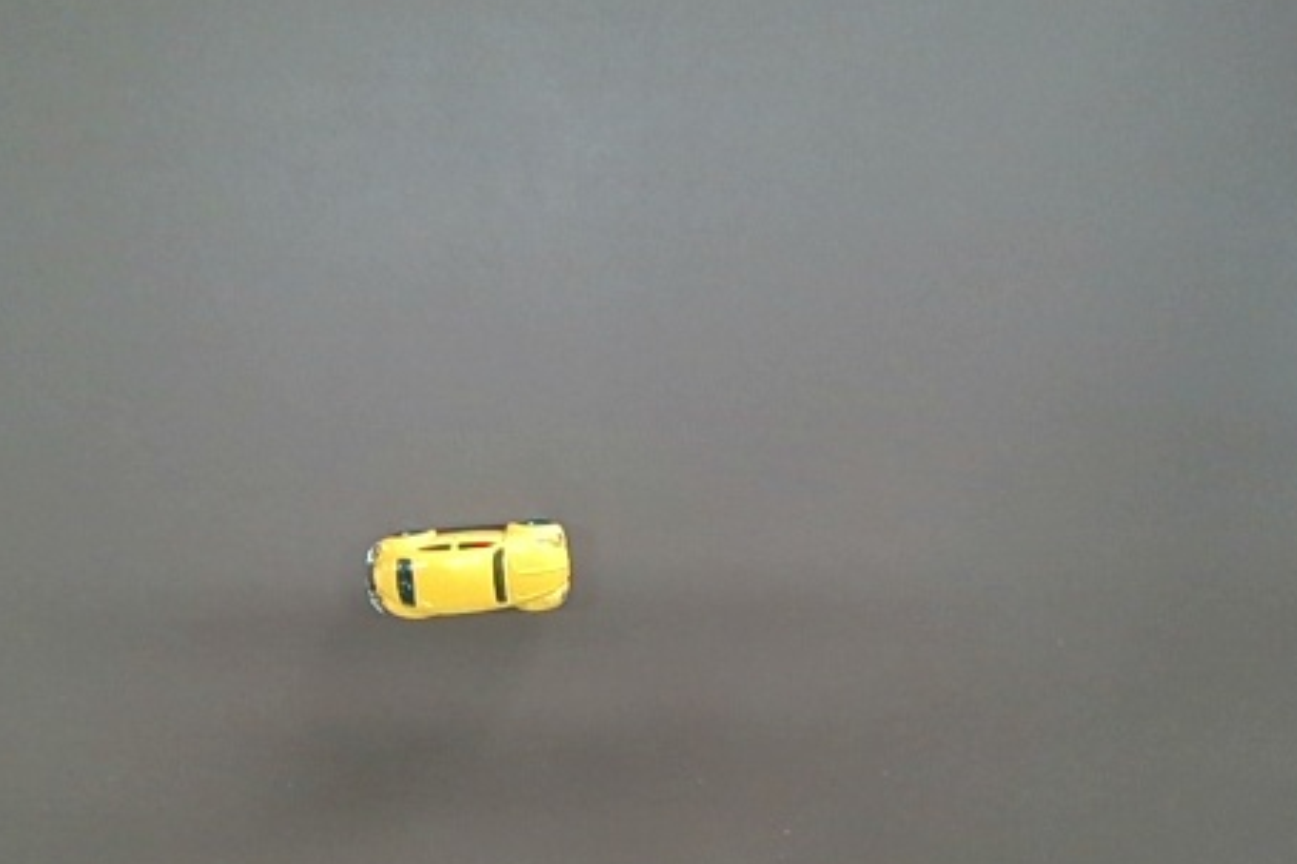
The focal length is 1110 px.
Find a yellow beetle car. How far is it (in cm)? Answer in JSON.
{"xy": [446, 571], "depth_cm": 58.1}
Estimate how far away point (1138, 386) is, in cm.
60.0
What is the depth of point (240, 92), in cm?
56.8
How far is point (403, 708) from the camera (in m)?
0.632
